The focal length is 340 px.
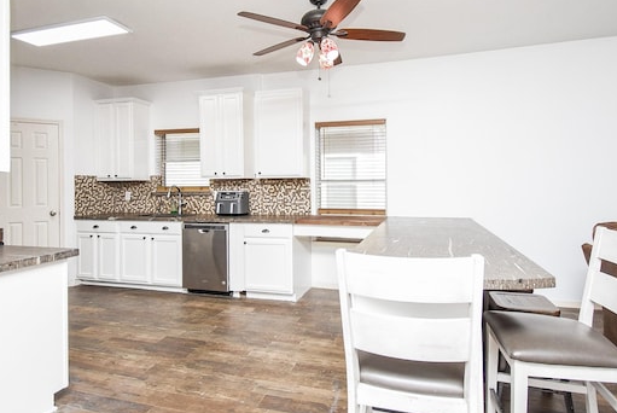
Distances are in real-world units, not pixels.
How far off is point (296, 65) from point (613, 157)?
3587 millimetres

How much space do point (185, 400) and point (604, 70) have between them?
4642mm

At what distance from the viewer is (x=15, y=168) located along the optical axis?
4.25 m

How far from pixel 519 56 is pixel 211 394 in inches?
165

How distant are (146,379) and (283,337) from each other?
40.3 inches

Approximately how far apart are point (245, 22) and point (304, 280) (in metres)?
2.82

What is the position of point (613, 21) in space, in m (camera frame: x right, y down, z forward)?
(2.77, -1.68, 2.84)

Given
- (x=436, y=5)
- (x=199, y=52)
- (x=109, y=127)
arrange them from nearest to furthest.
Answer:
(x=436, y=5) → (x=199, y=52) → (x=109, y=127)

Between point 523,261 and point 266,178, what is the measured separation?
3.30m

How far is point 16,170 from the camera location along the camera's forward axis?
4269mm

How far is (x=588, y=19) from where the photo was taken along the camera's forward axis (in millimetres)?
2822

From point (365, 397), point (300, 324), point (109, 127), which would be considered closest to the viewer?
point (365, 397)

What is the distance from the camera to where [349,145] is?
4.21m

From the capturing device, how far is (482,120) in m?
3.64

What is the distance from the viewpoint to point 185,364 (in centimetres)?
254

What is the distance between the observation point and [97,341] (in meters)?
2.97

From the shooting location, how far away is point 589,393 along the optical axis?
152cm

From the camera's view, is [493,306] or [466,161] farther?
[466,161]

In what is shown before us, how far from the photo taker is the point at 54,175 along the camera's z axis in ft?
14.8

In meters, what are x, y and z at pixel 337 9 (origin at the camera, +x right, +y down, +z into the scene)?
(0.18, -1.19, 2.00)

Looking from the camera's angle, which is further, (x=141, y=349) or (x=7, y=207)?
(x=7, y=207)

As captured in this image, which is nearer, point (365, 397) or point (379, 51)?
point (365, 397)

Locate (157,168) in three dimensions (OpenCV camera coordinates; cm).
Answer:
(-213, -55, 498)
